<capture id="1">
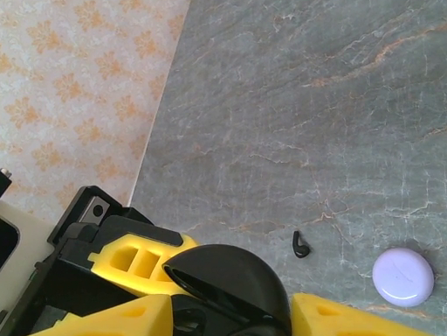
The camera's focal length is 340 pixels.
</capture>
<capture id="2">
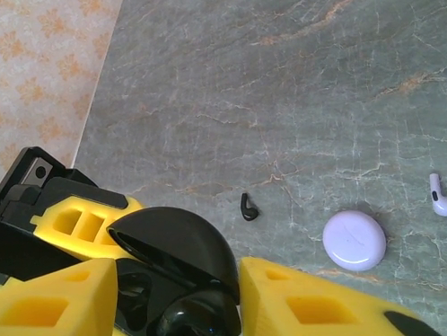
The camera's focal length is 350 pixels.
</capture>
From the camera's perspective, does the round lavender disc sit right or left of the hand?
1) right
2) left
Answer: 1) right
